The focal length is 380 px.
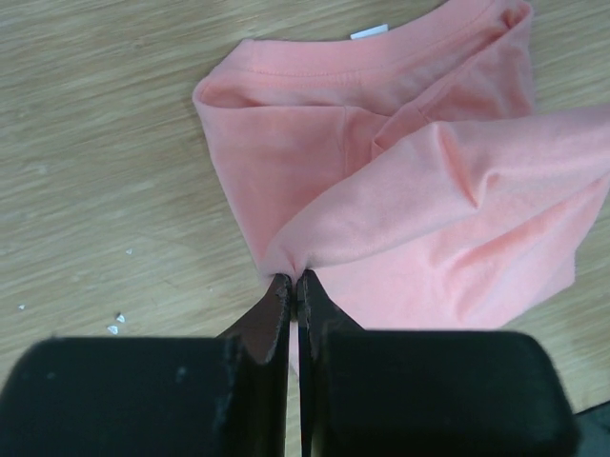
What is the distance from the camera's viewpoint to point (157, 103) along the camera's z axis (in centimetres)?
22.9

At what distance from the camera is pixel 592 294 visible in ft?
1.112

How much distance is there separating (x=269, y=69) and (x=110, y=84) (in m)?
0.096

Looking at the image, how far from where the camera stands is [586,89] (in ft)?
0.910

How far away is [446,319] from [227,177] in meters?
0.179

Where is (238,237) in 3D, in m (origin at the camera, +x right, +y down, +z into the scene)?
(-0.047, 0.005, 0.263)

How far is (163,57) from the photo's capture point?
0.729 ft

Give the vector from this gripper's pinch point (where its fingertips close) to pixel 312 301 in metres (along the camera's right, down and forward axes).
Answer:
(0.005, 0.002, -0.043)

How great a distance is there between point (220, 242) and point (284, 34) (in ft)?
0.463

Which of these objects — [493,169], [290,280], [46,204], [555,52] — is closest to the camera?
[290,280]

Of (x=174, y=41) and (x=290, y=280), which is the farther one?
(x=174, y=41)

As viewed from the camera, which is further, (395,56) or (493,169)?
(395,56)

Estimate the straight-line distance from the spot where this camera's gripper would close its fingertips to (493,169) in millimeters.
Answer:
96

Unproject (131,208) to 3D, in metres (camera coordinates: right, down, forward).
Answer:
(-0.115, -0.015, 0.244)

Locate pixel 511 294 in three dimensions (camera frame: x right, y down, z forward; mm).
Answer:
(144, 45, 260)

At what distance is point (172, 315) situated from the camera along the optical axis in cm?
27.2

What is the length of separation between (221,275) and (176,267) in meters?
0.031

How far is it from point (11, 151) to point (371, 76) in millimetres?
228

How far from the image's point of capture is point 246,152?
241 millimetres

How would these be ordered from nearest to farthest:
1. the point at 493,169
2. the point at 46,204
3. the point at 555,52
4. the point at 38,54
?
1. the point at 493,169
2. the point at 38,54
3. the point at 46,204
4. the point at 555,52

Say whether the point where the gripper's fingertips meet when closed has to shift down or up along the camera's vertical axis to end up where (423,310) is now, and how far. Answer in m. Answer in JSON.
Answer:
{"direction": "down", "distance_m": 0.036}

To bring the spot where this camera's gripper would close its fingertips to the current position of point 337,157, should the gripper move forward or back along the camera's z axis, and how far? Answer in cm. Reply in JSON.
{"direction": "forward", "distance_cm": 10.0}

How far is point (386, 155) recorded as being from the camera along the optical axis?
0.166 metres

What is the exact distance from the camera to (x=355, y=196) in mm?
153

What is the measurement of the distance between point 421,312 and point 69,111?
257 mm

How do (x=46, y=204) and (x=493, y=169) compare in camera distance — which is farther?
(x=46, y=204)

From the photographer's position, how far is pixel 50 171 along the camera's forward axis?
0.753 feet
